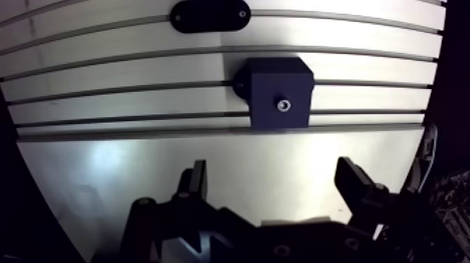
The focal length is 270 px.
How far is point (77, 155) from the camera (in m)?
0.437
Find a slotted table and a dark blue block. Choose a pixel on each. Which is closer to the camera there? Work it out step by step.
Slotted table: pixel (105, 76), depth: about 37.2 cm
Dark blue block: pixel (276, 91), depth: about 31.1 cm
Comparison: 31.1 < 37.2
Closer to the camera: dark blue block
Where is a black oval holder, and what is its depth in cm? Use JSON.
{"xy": [209, 14], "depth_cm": 31.9}
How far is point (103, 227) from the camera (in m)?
0.550
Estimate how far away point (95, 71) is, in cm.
36.7
